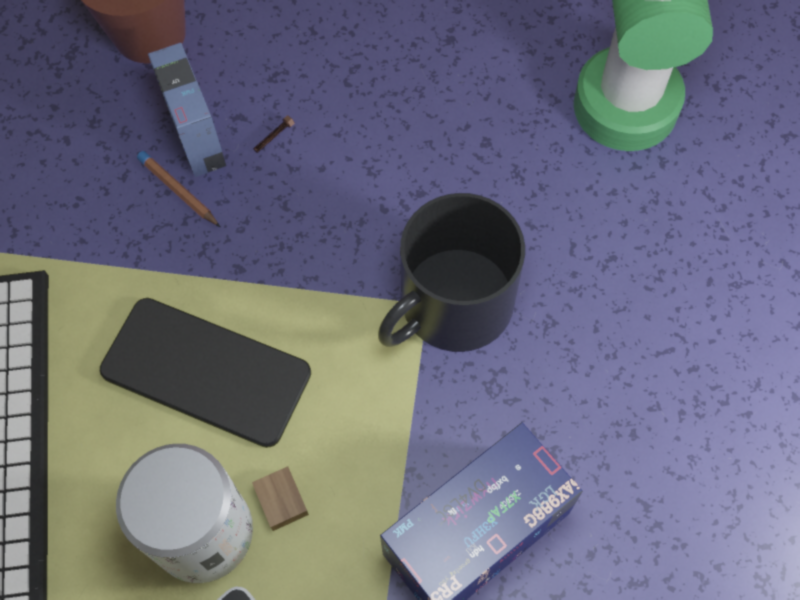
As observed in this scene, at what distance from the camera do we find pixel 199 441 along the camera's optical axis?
0.811 m

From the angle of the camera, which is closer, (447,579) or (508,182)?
(447,579)

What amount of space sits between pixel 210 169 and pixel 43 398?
0.234 metres

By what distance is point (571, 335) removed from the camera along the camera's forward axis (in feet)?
2.765

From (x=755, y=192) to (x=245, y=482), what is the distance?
0.480m

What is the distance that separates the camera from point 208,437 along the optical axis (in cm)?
81.2

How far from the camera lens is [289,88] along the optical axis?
0.940 metres

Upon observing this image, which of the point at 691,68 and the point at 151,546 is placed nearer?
the point at 151,546

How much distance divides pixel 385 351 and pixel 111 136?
31.1 cm

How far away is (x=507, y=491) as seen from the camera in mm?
719

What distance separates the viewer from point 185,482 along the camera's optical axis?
0.686 meters

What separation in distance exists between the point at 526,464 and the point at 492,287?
0.178 m

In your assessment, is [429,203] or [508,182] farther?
[508,182]

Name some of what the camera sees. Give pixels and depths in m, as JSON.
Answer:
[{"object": "box", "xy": [480, 519], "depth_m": 0.712}, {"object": "block", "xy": [280, 498], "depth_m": 0.777}]

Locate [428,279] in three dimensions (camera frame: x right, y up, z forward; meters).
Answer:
(0.023, 0.016, 0.859)

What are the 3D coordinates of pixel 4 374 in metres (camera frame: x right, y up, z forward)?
(-0.303, -0.057, 0.817)

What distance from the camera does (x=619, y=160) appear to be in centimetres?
90.6

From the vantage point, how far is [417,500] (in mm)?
791
